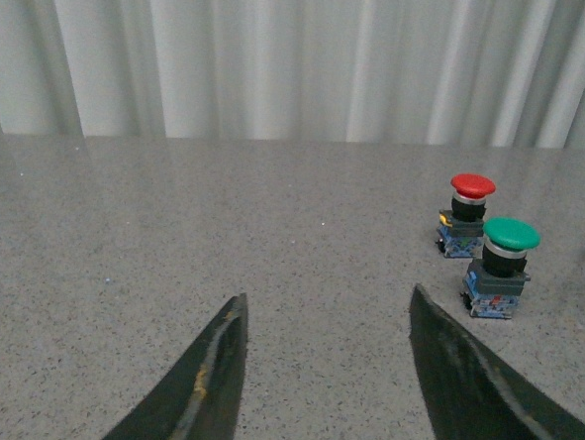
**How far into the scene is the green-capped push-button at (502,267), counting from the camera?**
about 0.291 m

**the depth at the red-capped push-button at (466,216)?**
about 0.368 m

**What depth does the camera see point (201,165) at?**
about 0.584 m

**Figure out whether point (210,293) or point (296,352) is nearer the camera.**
point (296,352)

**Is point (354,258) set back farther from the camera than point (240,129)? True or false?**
false

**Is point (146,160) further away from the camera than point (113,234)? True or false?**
true

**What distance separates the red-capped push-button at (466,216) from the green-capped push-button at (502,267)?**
about 0.087 m

